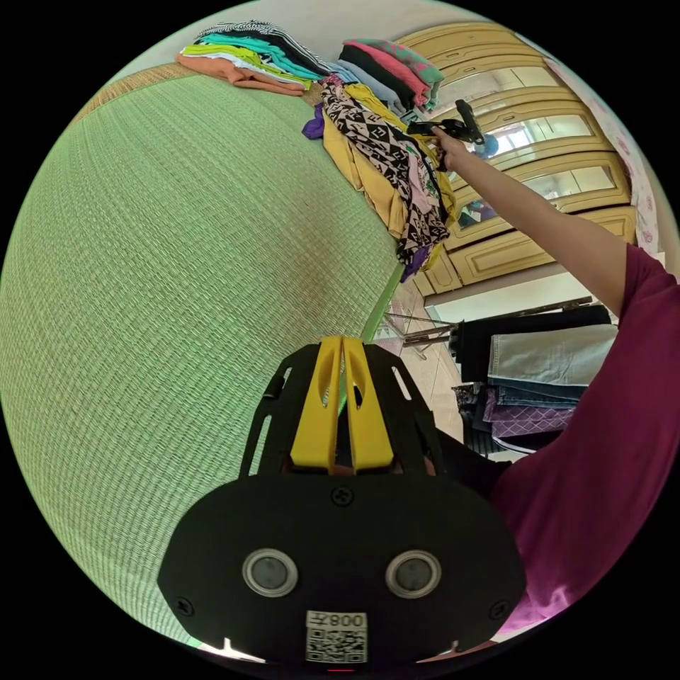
<question>Is it the surface at (284, 257) or the surface at (215, 344) that's farther from the camera?</question>
<answer>The surface at (284, 257).</answer>
<question>Is it the surface at (304, 434) or the surface at (222, 441) that's farther from the camera?</question>
<answer>The surface at (222, 441).</answer>
<question>Is it the surface at (434, 310) or the surface at (287, 437) that's farther from the camera?</question>
<answer>The surface at (434, 310).</answer>
<question>What depth would a depth sensor at the camera report for the surface at (322, 314)?</question>
<answer>0.260 metres.</answer>
<question>distance the surface at (434, 310) and the surface at (304, 434)</question>
<answer>2.062 metres.</answer>
